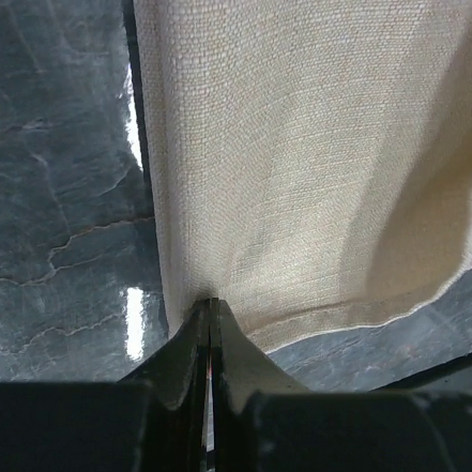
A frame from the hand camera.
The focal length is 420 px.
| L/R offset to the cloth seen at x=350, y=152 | Right: 2 inches |
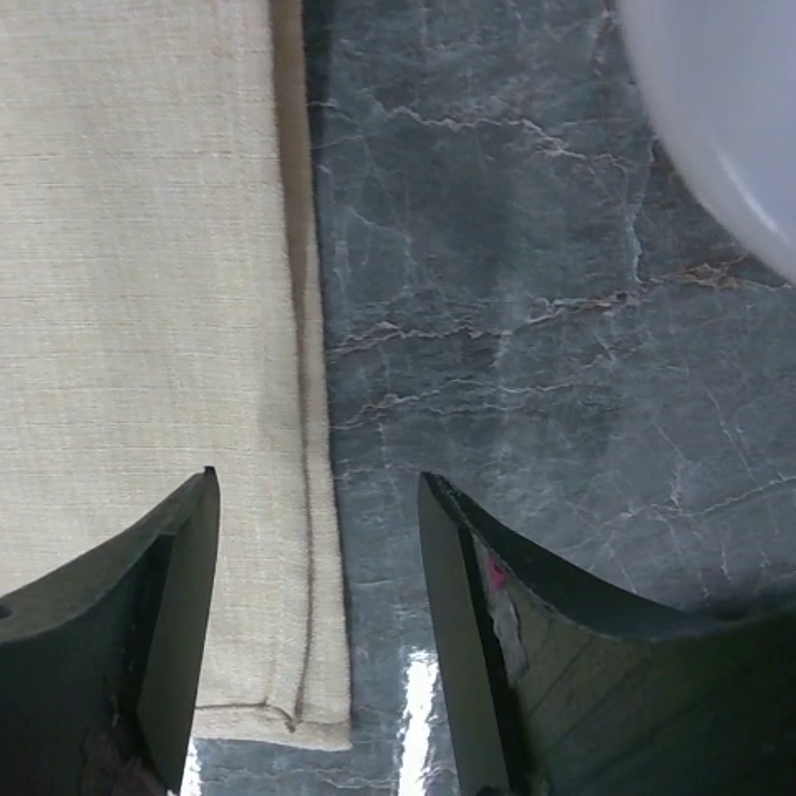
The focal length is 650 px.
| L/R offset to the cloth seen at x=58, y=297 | Left: 3 inches |
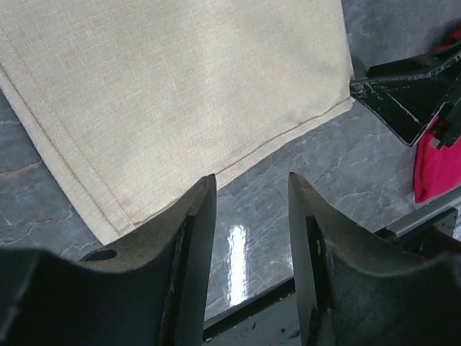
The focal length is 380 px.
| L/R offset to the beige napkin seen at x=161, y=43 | Left: 2 inches |
